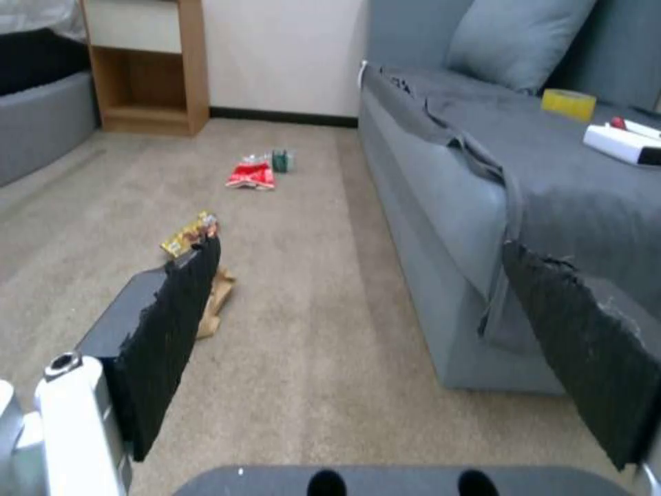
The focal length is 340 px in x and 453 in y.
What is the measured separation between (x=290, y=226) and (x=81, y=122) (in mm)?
1025

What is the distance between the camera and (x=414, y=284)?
767 mm

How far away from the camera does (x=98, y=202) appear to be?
101.7 centimetres

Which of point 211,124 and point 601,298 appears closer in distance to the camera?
point 601,298

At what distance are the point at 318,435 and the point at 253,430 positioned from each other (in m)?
0.102

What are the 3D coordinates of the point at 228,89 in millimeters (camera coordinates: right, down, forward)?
(-549, -644, 1791)

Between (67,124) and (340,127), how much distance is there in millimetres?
1240

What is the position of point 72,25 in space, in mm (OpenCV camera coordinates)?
(-1058, -687, 1362)

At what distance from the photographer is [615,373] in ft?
0.248

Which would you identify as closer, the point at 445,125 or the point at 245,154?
the point at 445,125

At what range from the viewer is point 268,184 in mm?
1197

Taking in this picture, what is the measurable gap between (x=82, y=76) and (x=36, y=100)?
0.308 meters

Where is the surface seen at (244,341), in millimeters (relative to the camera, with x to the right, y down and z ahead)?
(-171, 136, 658)

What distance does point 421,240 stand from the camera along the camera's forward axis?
716 millimetres

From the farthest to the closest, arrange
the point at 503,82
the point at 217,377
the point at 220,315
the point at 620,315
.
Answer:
the point at 503,82 > the point at 220,315 > the point at 217,377 > the point at 620,315

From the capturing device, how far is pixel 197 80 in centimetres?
160.9

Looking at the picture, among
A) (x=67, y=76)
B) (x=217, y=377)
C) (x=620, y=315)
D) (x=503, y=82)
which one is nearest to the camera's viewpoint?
(x=620, y=315)

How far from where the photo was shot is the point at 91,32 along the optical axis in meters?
1.373

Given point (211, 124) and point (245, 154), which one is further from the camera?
point (211, 124)

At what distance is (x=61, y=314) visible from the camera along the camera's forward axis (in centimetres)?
66.5

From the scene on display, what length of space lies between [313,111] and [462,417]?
154.7 cm

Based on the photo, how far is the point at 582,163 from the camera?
54.1 centimetres

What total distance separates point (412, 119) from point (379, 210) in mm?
397
